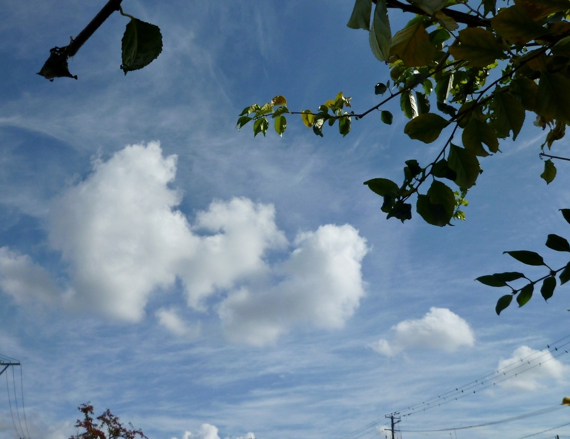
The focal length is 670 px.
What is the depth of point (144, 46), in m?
0.689
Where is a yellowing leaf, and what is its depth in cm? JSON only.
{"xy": [478, 47], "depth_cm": 96.2}
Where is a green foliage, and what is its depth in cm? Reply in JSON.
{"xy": [139, 43], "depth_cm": 68.7}
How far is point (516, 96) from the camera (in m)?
1.066
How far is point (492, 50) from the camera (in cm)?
95.5
